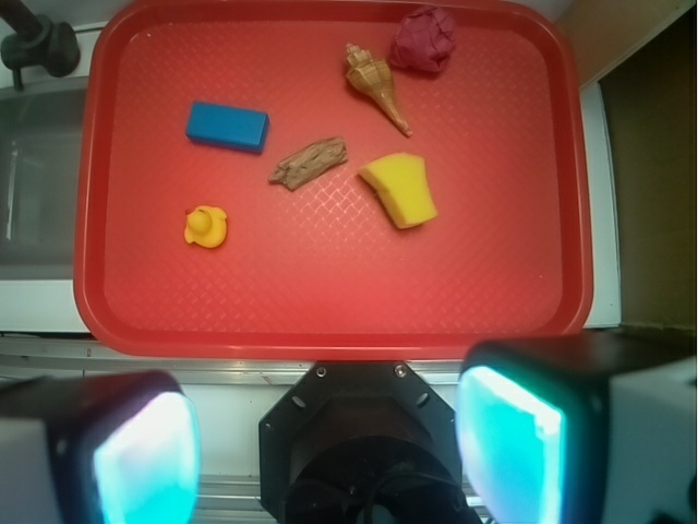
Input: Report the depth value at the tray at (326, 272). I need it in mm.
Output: About 282 millimeters.
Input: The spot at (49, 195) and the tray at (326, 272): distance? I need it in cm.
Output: About 24.4 centimeters.
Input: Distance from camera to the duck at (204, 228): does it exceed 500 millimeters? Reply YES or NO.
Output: NO.
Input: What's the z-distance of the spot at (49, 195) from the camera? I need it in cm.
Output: About 28.9 centimeters.
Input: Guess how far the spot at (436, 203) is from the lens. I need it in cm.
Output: About 28.7 centimeters.
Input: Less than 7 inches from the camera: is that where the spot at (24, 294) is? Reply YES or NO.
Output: NO.
